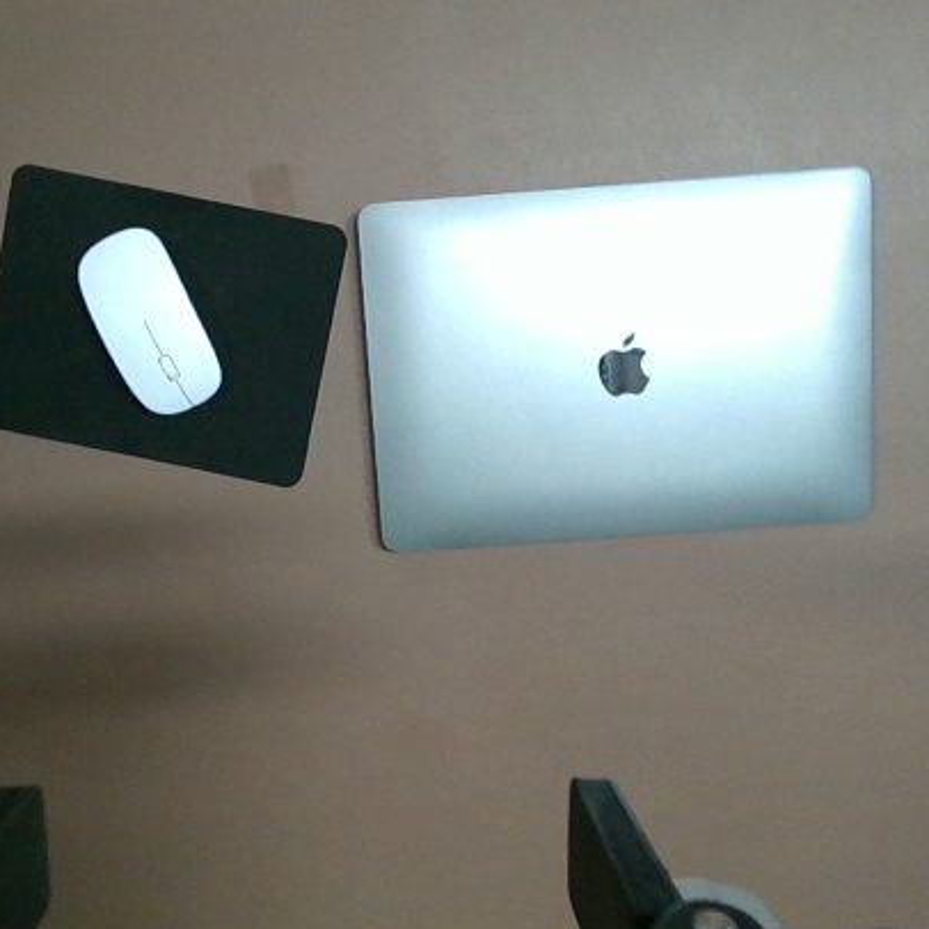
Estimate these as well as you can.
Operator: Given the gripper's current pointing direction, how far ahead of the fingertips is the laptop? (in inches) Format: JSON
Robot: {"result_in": 15.0}
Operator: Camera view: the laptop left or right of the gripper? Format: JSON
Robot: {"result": "right"}
